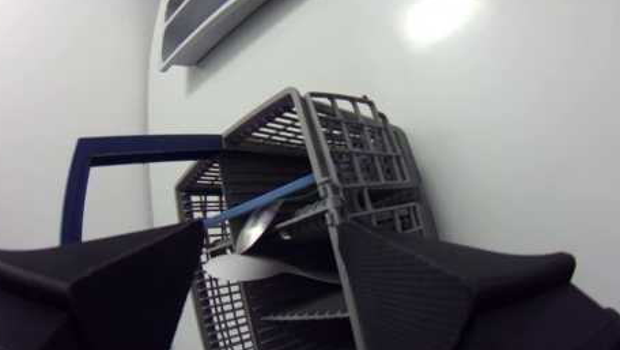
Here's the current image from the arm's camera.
**Question:** Identify the one closer to the camera: the spot at pixel <74, 119> or the spot at pixel <273, 288>. Answer in JSON.
**Answer:** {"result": "spot at pixel <273, 288>"}

**Question:** Could you estimate how far the spot at pixel <31, 53> is from the camera, in centimetres? Answer in JSON.
**Answer:** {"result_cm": 44.9}

**Question:** The spot at pixel <131, 184> vs the spot at pixel <403, 225>, which is nearer the lens? Answer in JSON.
**Answer:** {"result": "spot at pixel <403, 225>"}

**Question:** Estimate, in the real 3D scene, the distance from the spot at pixel <513, 102> to the spot at pixel <131, 184>. (in centimetres) Answer in JSON.
**Answer:** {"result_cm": 67.7}

